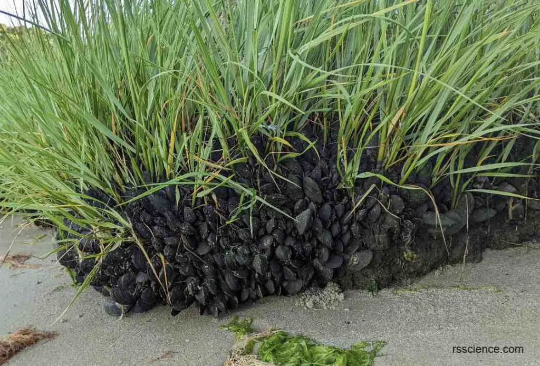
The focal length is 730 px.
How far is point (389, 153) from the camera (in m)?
1.414
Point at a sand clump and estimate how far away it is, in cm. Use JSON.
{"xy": [321, 297], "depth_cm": 147.4}
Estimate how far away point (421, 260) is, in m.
1.493
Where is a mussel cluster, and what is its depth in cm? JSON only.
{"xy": [233, 238], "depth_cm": 142.9}
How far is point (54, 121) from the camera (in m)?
1.487
